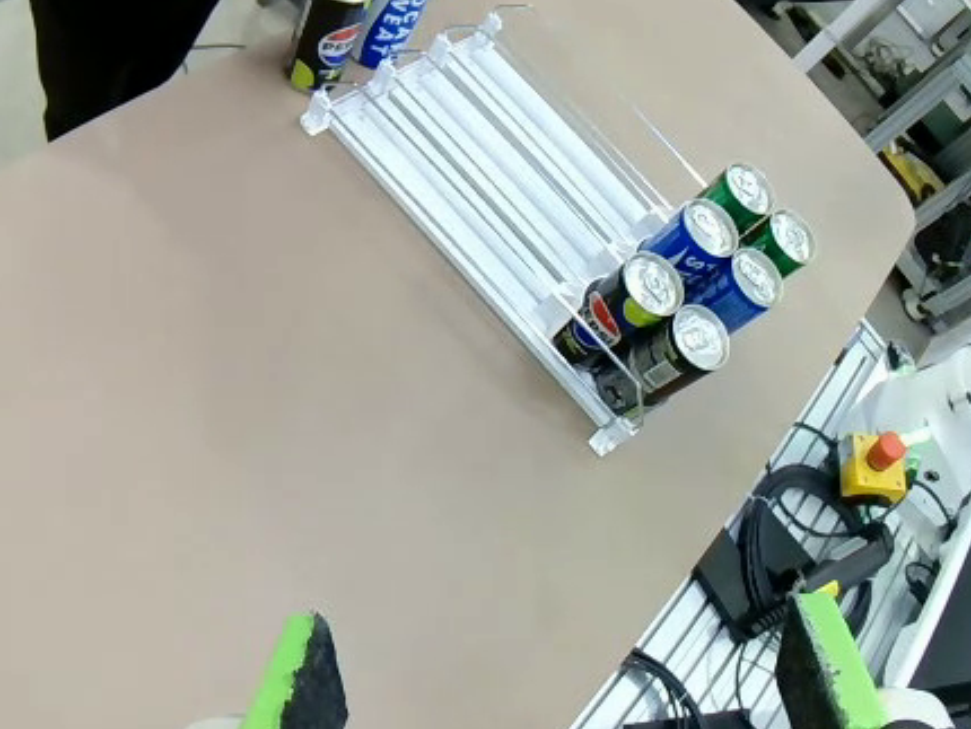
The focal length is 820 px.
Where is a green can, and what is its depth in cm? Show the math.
Pixel: (741, 190)
Opposite edges: (723, 175), (764, 218)
Span in pixels = √((764 − 723)² + (218 − 175)²) = 59 px
True span ≈ 4.9 cm
Depth = focal length × true span ÷ span in pixels = 820 × 4.9 ÷ 59 = 68.1 cm
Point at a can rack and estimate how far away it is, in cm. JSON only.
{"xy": [477, 138], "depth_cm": 72.1}
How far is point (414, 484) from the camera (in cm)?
58.6
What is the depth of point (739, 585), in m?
0.85
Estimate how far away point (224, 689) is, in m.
0.48
